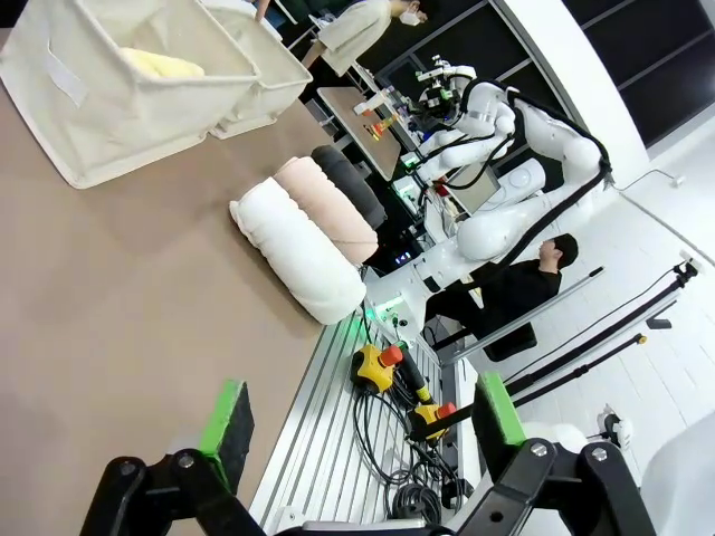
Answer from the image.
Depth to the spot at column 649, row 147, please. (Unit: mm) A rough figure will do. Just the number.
3886
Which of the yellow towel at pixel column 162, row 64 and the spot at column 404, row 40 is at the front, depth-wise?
yellow towel at pixel column 162, row 64
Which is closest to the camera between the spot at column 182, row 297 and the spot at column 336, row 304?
spot at column 182, row 297
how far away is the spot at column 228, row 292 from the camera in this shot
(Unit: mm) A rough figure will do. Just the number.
437
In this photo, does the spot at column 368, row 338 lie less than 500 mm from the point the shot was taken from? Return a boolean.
False
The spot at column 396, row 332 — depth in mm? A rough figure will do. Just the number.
1039
